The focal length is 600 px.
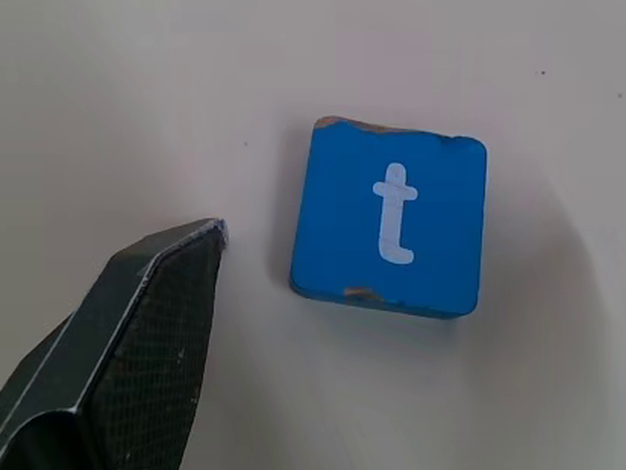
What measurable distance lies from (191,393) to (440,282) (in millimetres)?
43

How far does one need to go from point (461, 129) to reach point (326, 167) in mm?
35

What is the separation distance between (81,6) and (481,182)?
3.44 inches

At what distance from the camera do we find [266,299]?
4.17 inches

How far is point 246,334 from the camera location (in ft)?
0.339

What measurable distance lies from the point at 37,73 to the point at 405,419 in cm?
9.4

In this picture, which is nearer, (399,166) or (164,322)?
(164,322)

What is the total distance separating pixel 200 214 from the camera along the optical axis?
11.0 cm

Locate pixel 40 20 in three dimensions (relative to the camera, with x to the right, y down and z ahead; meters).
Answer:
(-0.055, -0.043, 0.118)

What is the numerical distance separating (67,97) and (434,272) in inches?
2.99

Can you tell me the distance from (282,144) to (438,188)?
3.2cm

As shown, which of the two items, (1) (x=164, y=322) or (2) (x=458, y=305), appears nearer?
(1) (x=164, y=322)

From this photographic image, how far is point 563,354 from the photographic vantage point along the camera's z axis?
0.107 m

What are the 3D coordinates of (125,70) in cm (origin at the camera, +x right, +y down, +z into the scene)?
(-3.7, -3.2, 11.6)

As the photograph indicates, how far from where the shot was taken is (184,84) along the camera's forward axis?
4.60 inches

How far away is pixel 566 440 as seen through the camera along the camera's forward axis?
0.337ft

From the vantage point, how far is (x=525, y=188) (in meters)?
0.117

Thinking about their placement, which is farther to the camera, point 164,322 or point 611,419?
point 611,419

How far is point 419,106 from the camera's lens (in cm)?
12.1

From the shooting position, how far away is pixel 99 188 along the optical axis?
0.109 meters

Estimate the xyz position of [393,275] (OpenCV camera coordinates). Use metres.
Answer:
(0.013, 0.007, 0.098)
